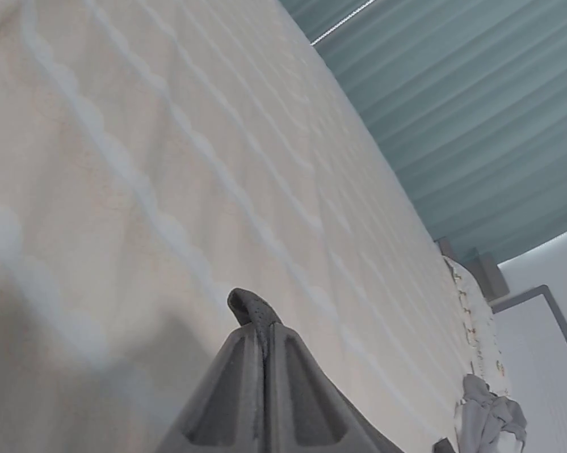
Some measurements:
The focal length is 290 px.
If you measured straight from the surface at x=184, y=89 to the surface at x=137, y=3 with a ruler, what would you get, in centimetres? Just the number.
11.3
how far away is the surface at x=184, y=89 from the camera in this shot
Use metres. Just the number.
0.226
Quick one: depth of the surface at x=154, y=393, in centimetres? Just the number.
12.4
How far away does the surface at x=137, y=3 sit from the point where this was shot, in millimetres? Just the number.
213
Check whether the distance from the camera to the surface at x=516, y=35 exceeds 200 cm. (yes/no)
no
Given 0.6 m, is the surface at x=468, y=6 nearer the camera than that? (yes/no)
no
